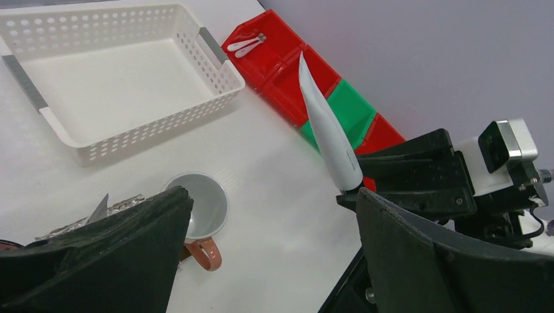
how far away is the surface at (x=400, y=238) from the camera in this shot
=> 9 centimeters.
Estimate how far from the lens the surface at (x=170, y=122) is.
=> 45 centimeters.
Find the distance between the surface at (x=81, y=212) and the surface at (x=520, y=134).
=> 50 centimeters.
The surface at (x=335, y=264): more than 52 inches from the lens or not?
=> No.
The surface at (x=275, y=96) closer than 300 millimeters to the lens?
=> No.
